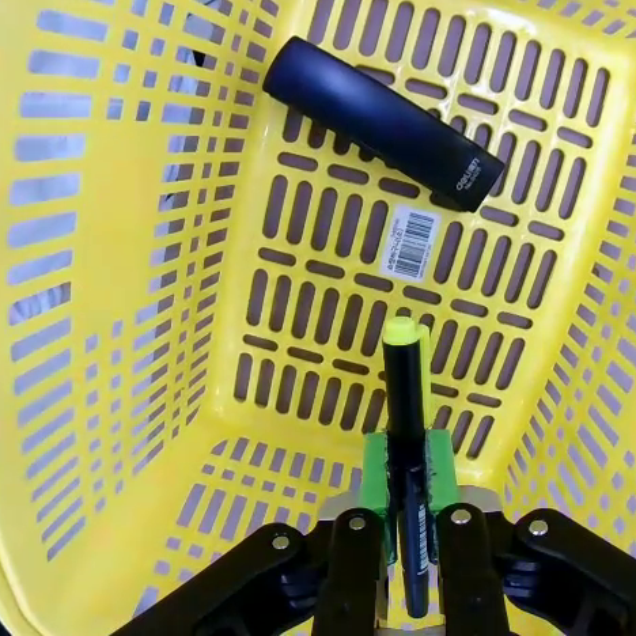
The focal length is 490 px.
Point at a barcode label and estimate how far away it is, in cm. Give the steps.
Pixel: (415, 227)
Endpoints: (401, 277), (418, 211)
Span in the image = √((418 - 401)² + (277 - 211)²) = 68 px
Physical span ≈ 3.7 cm
Distance from the camera = focal length · physical span / span in the image = 490 · 3.7 / 68 = 26.7 cm
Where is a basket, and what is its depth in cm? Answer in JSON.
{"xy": [166, 296], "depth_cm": 20.7}
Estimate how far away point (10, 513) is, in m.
0.13
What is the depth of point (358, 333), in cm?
28.0
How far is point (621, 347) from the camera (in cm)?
20.7
